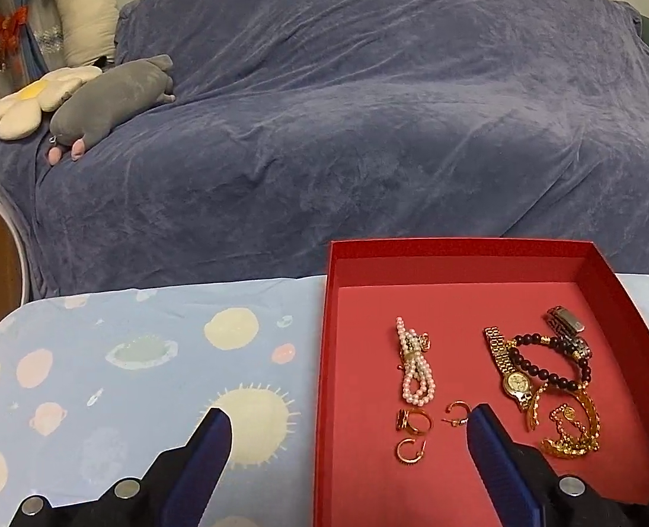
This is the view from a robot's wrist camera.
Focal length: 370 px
[INFO] range to the gold wristwatch @ (x=506, y=362): 24 centimetres
[INFO] estimated 3D distance, pixel (x=607, y=160) to the gold wristwatch @ (x=506, y=362): 72 centimetres
[INFO] Distance (the blue-grey throw @ (x=379, y=128), the counter @ (x=112, y=371)): 63 centimetres
[INFO] pixel (x=604, y=111) observed depth: 75 centimetres
[INFO] the silver watch @ (x=568, y=326) rearward offset from the red tray @ (x=645, y=347): 5 centimetres
